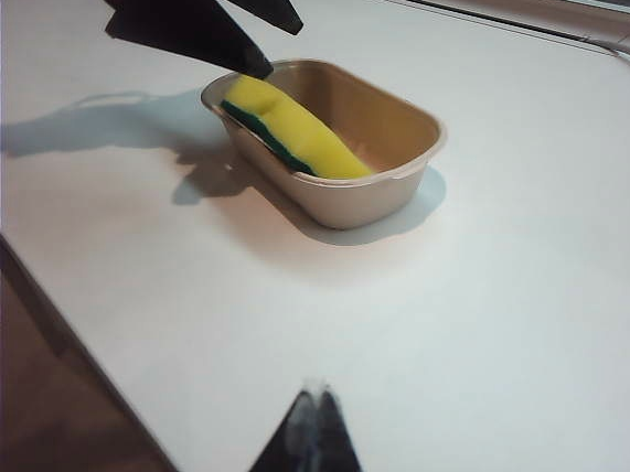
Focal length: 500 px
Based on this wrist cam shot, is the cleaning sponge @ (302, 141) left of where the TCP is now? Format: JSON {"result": true}
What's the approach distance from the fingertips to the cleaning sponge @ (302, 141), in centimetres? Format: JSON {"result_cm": 20.9}
